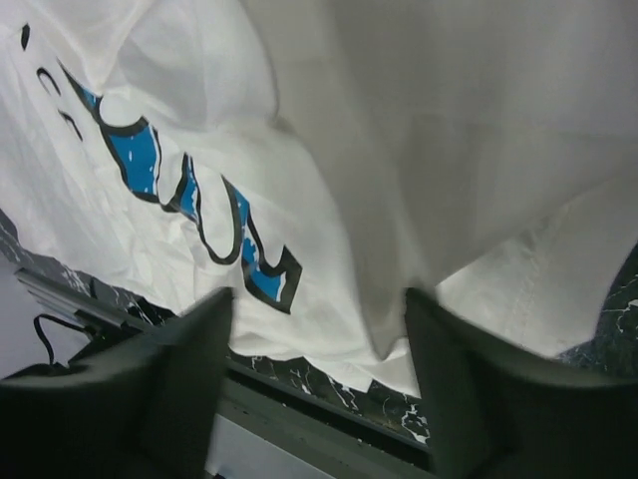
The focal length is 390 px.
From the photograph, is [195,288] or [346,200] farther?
[195,288]

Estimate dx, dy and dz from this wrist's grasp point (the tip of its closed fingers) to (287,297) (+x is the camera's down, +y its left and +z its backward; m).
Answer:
(0.006, 0.015, -0.035)

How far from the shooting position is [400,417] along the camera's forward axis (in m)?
0.289

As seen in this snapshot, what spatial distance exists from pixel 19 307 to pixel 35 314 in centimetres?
3.2

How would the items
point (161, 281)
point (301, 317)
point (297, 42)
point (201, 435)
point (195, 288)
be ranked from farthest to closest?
point (161, 281)
point (195, 288)
point (301, 317)
point (297, 42)
point (201, 435)

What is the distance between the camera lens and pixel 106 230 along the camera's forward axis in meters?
0.356

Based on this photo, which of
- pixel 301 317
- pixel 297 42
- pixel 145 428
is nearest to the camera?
pixel 145 428

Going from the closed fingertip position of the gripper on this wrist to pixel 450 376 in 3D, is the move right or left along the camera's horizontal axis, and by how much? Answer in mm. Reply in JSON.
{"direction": "right", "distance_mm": 37}

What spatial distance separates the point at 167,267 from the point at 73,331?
1.318ft

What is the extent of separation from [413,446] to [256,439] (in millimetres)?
282

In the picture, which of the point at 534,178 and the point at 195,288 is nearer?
the point at 534,178

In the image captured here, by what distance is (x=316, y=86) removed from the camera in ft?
0.447

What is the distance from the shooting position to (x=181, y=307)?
0.370 meters

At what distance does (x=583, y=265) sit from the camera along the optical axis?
0.145 metres

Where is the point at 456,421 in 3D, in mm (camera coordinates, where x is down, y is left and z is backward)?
(47, -35, -103)

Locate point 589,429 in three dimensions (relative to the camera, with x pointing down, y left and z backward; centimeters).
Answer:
(2.6, -3.7, -5.4)

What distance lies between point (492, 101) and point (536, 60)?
0.016 metres

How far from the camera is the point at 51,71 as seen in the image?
246 millimetres

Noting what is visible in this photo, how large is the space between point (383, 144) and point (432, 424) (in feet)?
0.315

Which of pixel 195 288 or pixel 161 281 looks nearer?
pixel 195 288

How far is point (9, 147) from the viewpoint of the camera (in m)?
0.357

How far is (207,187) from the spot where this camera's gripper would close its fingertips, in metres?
0.115

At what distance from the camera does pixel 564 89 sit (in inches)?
4.54

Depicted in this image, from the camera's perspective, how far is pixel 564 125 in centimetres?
12.0

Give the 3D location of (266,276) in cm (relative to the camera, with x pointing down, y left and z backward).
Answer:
(1.6, 2.7, -19.1)

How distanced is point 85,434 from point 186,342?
1.68 inches

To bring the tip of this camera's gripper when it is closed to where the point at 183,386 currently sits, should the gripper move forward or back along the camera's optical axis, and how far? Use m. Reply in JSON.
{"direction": "back", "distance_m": 0.047}
